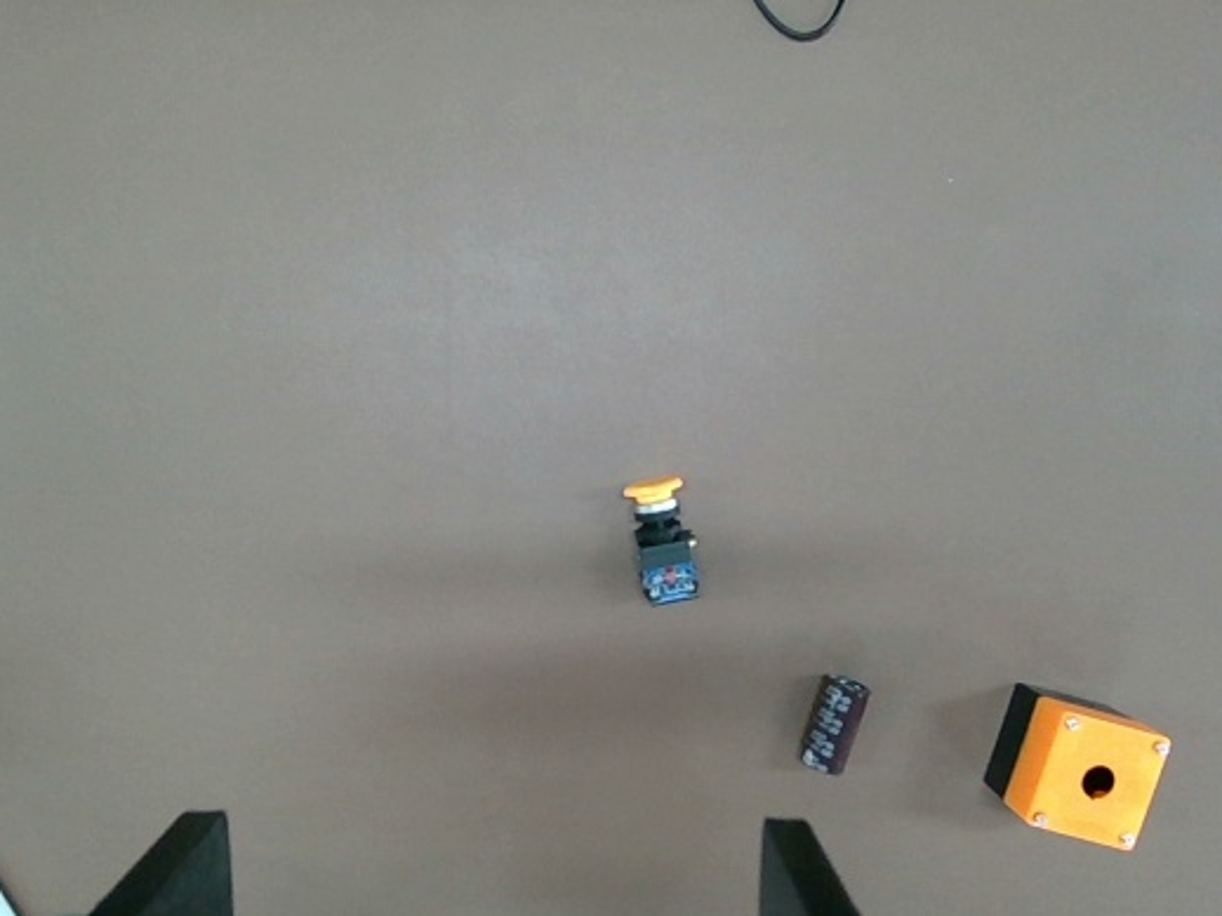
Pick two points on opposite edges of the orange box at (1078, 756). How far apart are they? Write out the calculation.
True size ≈ 8.1 cm
Opposite edges: (1055, 831), (1094, 710)
Size in pixels = sqrt((1094 - 1055)^2 + (831 - 710)^2) = 127 px
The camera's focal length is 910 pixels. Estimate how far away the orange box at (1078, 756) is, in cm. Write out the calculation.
Distance from the camera = focal length * true size / size in pixels = 910 * 8.1 / 127 = 58.0 cm
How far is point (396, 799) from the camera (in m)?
0.643
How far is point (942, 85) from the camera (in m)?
0.580
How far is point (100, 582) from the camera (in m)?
0.626
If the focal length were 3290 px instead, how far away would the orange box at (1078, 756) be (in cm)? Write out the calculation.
Distance from the camera = focal length * true size / size in pixels = 3290 * 8.1 / 127 = 209.8 cm
